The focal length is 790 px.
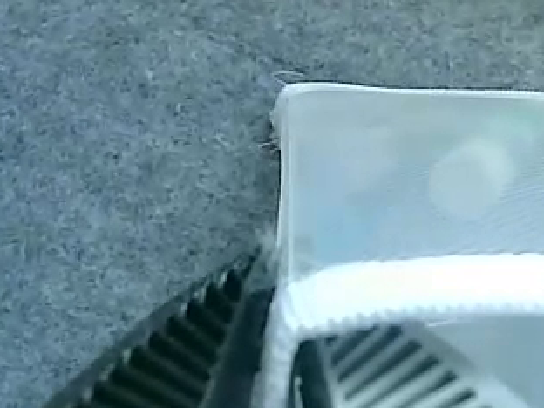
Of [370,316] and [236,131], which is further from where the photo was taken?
[236,131]

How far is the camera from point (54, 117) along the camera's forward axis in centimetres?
29.6

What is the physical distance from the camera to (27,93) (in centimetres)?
30.0

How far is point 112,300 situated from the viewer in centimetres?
27.6

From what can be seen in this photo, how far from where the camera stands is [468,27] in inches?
12.10

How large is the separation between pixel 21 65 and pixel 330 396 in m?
0.24

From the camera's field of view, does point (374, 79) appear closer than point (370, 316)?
No

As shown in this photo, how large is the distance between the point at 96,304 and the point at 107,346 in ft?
0.05

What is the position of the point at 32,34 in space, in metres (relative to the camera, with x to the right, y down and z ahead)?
(-0.092, -0.066, 0.307)

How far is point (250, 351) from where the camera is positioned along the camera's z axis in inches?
4.58

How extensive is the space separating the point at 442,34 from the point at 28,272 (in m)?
0.18

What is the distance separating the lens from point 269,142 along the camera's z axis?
0.961 ft

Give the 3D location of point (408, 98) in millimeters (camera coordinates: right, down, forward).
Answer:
(50, -38, 281)

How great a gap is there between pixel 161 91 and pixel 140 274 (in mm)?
70

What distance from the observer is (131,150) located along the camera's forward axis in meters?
0.29

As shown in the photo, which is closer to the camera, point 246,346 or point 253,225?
point 246,346

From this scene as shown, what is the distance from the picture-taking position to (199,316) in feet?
0.38

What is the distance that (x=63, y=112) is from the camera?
0.30 m

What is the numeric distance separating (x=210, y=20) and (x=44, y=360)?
0.14 meters

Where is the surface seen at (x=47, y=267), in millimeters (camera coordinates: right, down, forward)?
(-77, 22, 280)

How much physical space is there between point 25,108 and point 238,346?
0.694 feet
